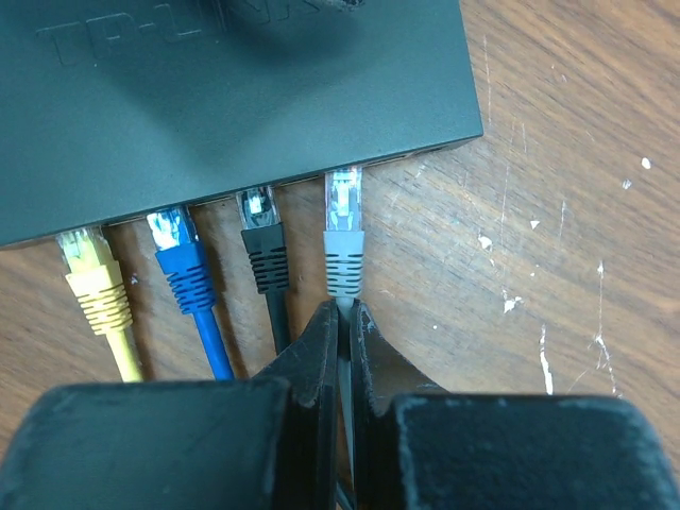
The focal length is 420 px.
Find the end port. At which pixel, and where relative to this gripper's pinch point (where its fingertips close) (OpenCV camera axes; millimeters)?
(346, 171), offset (1, -46, -21)

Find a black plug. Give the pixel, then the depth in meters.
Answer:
[258, 218], 0.131 meters

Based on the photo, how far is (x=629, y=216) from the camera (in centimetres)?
15.6

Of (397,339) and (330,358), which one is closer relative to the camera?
(330,358)

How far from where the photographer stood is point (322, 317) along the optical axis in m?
0.125

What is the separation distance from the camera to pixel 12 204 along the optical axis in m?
0.115

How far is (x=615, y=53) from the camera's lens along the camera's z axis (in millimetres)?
150

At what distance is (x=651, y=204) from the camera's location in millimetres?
156

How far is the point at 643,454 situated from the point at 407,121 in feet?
0.346

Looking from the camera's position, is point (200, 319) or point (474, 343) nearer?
point (200, 319)

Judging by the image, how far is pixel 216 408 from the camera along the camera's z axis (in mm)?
33

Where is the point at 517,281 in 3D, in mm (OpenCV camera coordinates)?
(63, 7, 156)

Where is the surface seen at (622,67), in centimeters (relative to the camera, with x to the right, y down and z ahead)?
(10.0, -7.1, 15.0)

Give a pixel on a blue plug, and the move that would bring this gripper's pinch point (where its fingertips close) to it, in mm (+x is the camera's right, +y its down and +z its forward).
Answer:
(175, 239), offset (-51, -25, -22)

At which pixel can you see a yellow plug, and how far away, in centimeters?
(85,260), 12.9 centimeters

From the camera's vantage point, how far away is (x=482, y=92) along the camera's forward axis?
5.83 inches

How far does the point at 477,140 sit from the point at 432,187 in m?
0.023

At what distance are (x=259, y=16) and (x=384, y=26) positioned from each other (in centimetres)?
3.5

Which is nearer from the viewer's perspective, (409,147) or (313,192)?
(409,147)

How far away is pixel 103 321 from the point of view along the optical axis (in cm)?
13.3

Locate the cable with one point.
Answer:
[343,302]
